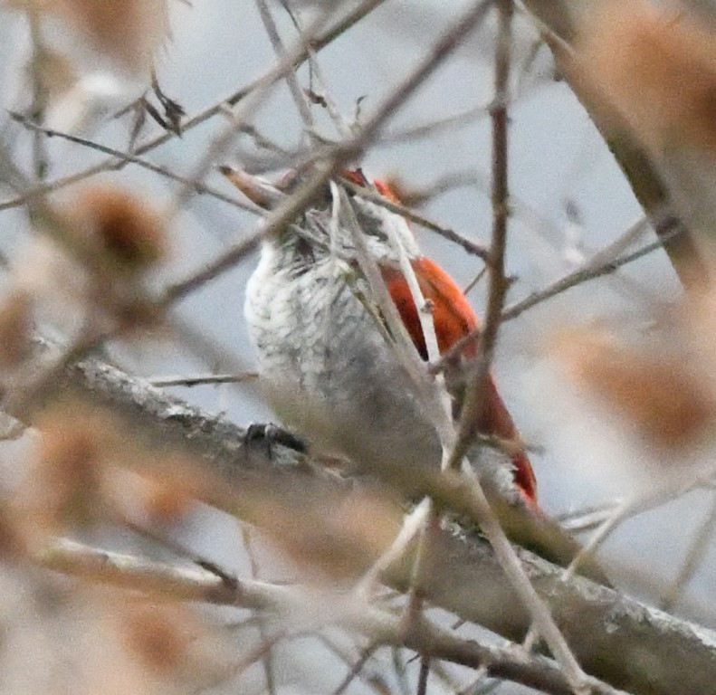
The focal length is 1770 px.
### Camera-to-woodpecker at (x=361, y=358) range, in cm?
39.4 centimetres

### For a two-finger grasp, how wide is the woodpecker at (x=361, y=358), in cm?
4.9 centimetres

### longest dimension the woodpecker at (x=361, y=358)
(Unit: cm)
12.5 centimetres

